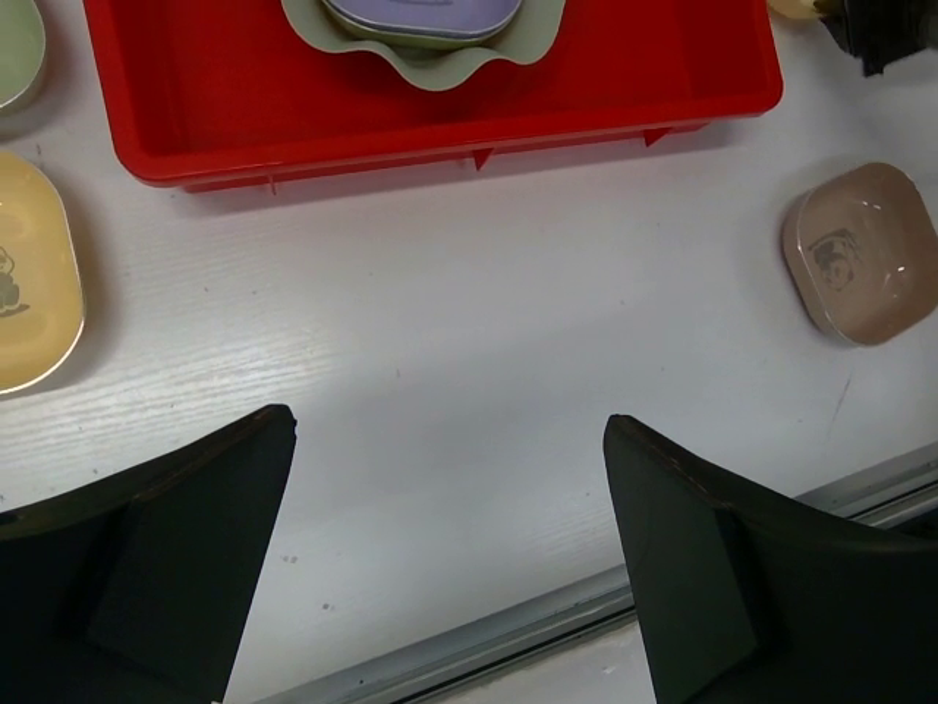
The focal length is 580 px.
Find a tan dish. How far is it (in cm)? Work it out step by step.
Position in the image: (858, 238)
Edges: (831, 180), (899, 333)
Size in the image = sqrt((899 - 831)^2 + (333 - 180)^2) = 167 px
Real size ≈ 14.5 cm
Distance from the camera = focal length * real size / size in the image = 580 * 14.5 / 167 = 50.4 cm
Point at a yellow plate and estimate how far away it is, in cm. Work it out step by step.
Position in the image: (40, 286)
Edges: (42, 173), (42, 379)
Size in the image = 379 - 173 = 206 px
Real size ≈ 11.8 cm
Distance from the camera = focal length * real size / size in the image = 580 * 11.8 / 206 = 33.2 cm
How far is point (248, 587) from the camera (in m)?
0.123
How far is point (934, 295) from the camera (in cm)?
49.6
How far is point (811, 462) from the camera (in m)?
0.493
